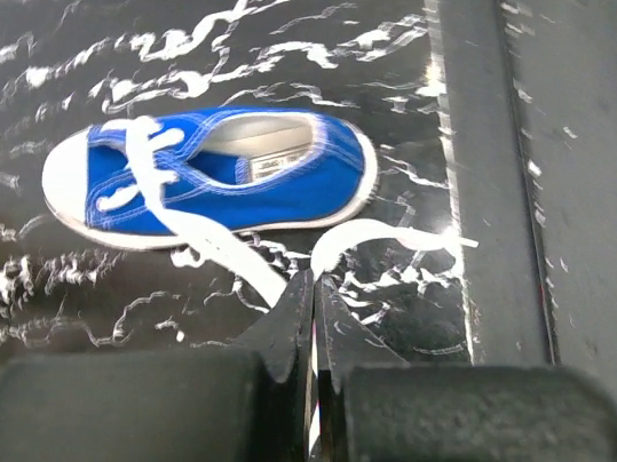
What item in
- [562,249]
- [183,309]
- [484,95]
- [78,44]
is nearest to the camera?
[562,249]

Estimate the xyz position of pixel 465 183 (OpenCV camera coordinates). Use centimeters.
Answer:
(9.3, -2.8, 26.2)

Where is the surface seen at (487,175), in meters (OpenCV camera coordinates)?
(0.106, -0.033, 0.260)

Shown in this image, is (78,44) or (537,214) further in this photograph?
(78,44)

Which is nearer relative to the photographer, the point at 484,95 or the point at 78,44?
the point at 484,95

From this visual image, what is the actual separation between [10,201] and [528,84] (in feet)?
1.411

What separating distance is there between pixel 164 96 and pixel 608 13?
0.303 meters

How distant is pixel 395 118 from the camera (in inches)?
11.00

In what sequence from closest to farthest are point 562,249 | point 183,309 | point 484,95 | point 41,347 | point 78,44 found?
point 562,249, point 484,95, point 183,309, point 41,347, point 78,44

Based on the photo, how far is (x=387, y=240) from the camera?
271 mm

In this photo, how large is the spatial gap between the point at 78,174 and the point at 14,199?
5.28 inches

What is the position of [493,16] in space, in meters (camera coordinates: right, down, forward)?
(0.116, -0.134, 0.272)

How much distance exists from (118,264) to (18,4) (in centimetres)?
29.9

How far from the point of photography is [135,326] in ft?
1.104

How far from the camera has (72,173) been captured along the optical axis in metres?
0.324

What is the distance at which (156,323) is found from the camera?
0.330 meters

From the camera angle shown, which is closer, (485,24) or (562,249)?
(562,249)

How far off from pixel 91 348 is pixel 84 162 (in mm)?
143

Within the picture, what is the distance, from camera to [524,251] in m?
0.247

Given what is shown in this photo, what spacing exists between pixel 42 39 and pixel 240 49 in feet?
0.731

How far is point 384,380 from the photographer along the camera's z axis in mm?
33

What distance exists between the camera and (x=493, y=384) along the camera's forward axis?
1.30 inches

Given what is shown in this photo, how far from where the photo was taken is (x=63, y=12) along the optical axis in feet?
1.363
